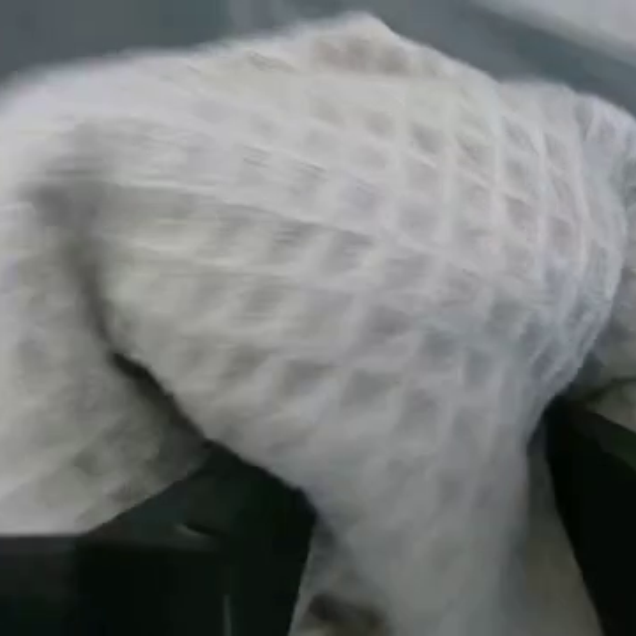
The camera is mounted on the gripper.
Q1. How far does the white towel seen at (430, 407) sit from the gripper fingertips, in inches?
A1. 1.5 inches

